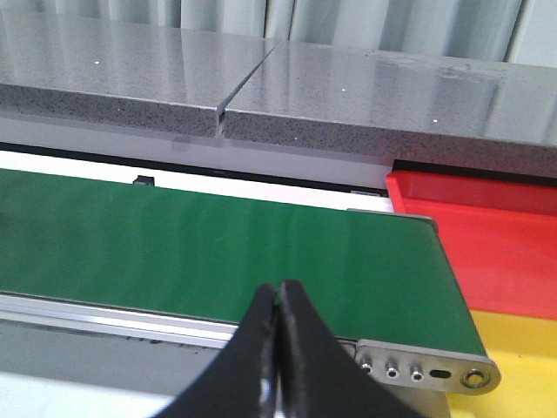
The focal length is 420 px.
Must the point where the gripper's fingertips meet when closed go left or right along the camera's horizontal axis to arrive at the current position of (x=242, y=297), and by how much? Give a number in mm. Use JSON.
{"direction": "left", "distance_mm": 25}

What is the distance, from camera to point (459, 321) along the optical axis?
263mm

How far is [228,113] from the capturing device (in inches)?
20.77

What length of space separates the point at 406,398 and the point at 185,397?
22.5 centimetres

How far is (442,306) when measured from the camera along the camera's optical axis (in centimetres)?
27.4

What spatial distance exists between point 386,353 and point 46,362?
218mm

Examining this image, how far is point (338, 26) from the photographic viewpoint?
110.8 cm

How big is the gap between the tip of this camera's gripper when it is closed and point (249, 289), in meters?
0.16

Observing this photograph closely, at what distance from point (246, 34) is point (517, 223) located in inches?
32.30

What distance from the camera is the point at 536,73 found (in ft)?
2.95

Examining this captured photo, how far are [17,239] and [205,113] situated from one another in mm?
277

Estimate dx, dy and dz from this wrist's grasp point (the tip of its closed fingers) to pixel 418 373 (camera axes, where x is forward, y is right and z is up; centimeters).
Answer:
(12.2, 7.6, -6.5)

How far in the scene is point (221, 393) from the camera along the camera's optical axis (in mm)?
67

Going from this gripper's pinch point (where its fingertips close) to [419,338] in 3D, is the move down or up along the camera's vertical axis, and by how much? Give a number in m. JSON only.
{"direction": "down", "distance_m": 0.048}

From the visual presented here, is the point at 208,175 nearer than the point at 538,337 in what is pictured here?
No

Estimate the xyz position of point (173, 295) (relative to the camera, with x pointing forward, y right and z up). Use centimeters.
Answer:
(26.8, -6.7, -6.0)

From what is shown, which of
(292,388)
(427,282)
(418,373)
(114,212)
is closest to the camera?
(292,388)

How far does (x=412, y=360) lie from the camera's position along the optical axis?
0.24 meters

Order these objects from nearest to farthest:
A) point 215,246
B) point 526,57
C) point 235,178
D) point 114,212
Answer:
point 215,246, point 114,212, point 235,178, point 526,57

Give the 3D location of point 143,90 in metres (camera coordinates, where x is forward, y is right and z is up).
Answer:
(0.569, -0.183, 0.146)

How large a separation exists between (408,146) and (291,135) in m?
0.14

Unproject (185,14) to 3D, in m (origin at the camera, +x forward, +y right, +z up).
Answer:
(1.097, -0.244, 0.474)

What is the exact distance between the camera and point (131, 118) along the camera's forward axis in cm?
54.8

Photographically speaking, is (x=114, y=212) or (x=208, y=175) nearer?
(x=114, y=212)

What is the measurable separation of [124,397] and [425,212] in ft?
1.26

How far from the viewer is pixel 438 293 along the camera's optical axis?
0.937 feet

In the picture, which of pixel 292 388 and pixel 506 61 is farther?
pixel 506 61
